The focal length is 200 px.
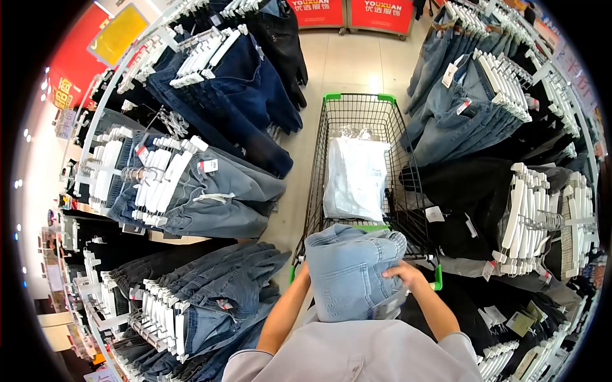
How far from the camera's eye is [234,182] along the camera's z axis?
0.863 m

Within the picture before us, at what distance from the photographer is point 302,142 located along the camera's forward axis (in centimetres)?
165.7

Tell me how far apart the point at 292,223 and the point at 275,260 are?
0.434 m

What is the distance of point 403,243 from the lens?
421 mm

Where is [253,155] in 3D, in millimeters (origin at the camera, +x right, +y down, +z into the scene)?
(-455, -355, 1344)

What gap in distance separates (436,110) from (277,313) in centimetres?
105.4

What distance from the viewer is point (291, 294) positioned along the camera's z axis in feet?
1.388

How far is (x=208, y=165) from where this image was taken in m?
0.650

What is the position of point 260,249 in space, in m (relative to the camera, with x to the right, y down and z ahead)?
(-0.365, 0.305, 1.248)

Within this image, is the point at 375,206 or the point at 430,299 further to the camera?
the point at 375,206

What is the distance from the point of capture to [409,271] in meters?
0.442

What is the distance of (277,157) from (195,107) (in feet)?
2.439

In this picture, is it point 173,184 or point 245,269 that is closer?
point 173,184

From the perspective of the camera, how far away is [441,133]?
769mm

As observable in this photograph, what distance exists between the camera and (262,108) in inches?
35.00

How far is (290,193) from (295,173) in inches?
6.63

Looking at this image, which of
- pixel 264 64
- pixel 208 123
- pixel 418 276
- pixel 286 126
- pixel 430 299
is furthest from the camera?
pixel 286 126

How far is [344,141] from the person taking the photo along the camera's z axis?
92.0cm

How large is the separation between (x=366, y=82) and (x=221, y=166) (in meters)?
1.658

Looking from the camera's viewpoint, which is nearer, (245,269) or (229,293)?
(229,293)

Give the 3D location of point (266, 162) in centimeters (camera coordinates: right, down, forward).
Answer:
(-36.2, -30.4, 138.9)

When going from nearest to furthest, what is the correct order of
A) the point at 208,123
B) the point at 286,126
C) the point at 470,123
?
the point at 470,123 < the point at 208,123 < the point at 286,126

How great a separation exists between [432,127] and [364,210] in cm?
59.3
